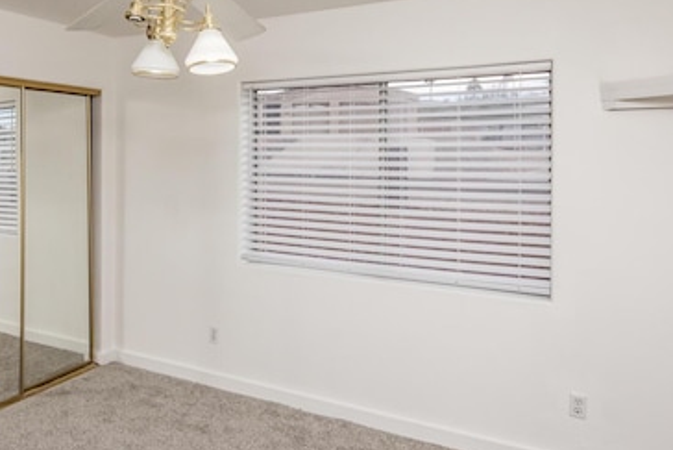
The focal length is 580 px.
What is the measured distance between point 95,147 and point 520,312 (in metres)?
2.92

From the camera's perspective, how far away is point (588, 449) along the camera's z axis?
10.1 feet

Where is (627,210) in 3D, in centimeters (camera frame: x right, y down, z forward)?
(130, -7, 295)

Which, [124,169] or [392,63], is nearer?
[392,63]

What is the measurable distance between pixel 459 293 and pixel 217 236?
1.54 meters

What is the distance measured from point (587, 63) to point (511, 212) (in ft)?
2.57

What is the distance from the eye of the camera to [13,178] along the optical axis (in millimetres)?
3359

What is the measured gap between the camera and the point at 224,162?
3738mm

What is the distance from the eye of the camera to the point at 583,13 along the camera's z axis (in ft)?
9.70

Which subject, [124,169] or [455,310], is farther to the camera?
[124,169]

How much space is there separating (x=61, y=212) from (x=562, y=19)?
314 centimetres

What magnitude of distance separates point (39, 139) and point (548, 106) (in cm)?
298

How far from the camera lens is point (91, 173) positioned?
3955mm

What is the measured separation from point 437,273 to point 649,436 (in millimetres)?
1174

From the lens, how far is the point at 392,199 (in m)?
3.46

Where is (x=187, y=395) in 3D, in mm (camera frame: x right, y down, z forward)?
(-963, 1094, 3676)

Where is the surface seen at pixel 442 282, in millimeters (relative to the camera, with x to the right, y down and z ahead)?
(559, 311, 3372)

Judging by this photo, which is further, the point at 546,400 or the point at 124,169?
the point at 124,169

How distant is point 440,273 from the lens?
3391mm

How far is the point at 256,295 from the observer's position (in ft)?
12.2

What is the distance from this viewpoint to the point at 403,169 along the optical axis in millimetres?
3415
